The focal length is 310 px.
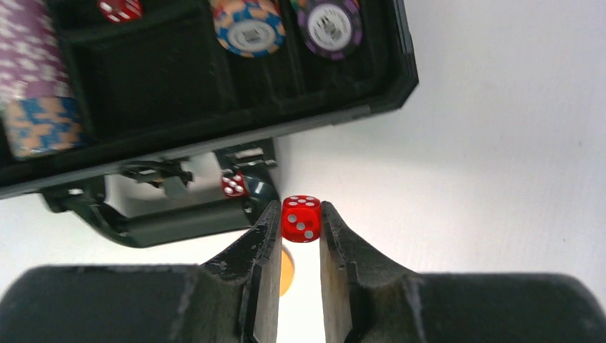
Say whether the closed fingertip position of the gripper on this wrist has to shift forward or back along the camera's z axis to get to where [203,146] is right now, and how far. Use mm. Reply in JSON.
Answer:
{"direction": "forward", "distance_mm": 24}

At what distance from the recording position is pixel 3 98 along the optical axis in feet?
0.614

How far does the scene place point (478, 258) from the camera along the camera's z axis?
0.708 feet

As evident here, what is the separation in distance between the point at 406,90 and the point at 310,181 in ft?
0.307

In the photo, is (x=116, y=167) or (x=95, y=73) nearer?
(x=116, y=167)

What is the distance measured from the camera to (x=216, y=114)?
0.638ft

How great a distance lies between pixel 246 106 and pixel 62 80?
0.405 ft

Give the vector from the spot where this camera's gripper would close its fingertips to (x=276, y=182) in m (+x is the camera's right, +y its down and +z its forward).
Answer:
(-0.019, -0.009, 0.074)

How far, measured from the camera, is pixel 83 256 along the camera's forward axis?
9.79 inches

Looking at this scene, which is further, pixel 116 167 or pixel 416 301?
pixel 116 167

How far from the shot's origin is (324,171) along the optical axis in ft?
0.720

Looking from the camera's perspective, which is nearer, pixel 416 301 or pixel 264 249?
pixel 416 301

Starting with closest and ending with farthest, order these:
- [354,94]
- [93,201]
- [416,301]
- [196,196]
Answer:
[416,301], [354,94], [93,201], [196,196]

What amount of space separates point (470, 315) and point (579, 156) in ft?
0.781

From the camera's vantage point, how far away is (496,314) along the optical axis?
0.030 m

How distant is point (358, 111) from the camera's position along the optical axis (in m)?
0.163

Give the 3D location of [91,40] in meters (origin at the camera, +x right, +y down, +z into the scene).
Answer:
(-0.145, -0.089, 0.206)

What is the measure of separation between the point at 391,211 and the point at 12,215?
0.303 metres

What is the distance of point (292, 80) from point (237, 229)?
0.108 m

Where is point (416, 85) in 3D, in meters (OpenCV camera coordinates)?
(0.057, -0.044, 0.158)

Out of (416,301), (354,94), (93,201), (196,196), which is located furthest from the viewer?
(196,196)

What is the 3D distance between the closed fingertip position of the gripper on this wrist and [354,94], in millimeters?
69

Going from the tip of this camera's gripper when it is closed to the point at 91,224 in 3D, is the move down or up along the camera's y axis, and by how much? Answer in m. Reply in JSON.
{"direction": "down", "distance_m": 0.020}

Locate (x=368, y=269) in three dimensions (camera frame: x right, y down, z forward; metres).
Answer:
(0.015, 0.023, 0.072)

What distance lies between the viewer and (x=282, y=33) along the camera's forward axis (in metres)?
0.186

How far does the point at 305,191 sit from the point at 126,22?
0.166 m

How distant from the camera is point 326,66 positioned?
200 mm
